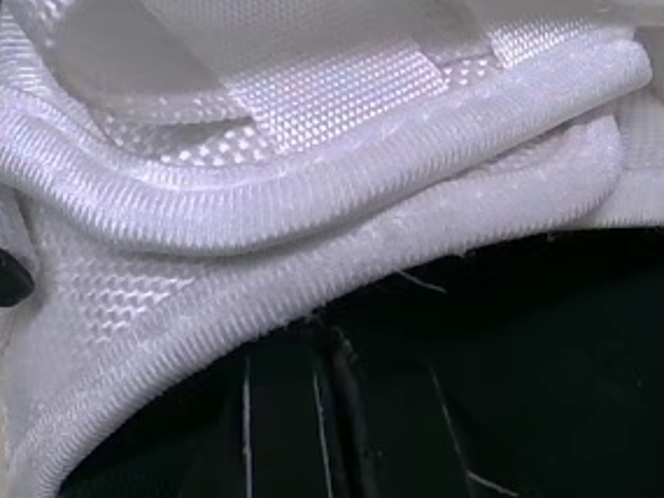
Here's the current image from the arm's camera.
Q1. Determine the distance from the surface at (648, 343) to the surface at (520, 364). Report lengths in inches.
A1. approximately 0.7 inches

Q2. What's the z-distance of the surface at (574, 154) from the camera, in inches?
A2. approximately 4.1 inches

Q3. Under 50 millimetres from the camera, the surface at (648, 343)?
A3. no

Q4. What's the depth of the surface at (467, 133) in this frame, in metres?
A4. approximately 0.097 metres

